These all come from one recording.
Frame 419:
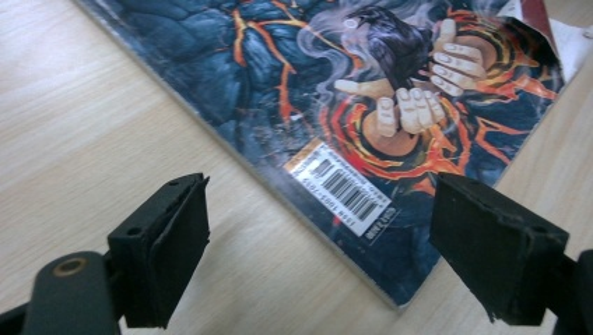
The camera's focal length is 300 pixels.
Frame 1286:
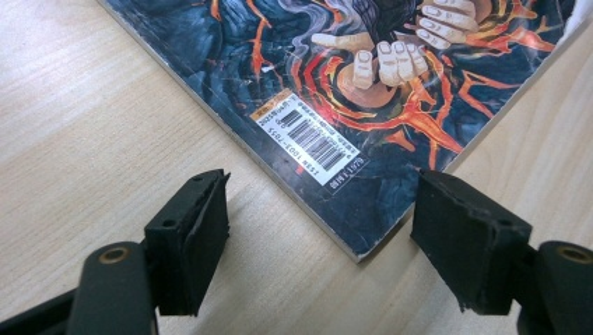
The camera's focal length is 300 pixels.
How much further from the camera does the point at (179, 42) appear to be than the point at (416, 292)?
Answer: about 3.4 centimeters
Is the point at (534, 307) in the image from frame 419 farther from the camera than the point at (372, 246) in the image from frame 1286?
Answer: no
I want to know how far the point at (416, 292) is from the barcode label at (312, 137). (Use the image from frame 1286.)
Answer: about 6.5 centimeters
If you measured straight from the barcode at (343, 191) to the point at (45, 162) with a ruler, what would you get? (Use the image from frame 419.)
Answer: about 12.1 centimeters
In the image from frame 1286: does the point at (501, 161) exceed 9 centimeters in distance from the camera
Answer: yes
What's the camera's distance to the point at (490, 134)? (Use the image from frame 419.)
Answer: about 14.0 centimeters
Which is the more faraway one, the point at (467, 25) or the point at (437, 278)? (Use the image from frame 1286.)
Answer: the point at (467, 25)
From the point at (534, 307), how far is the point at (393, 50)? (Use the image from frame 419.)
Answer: about 12.8 centimeters
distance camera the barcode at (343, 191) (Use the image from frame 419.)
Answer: about 12.2 centimeters
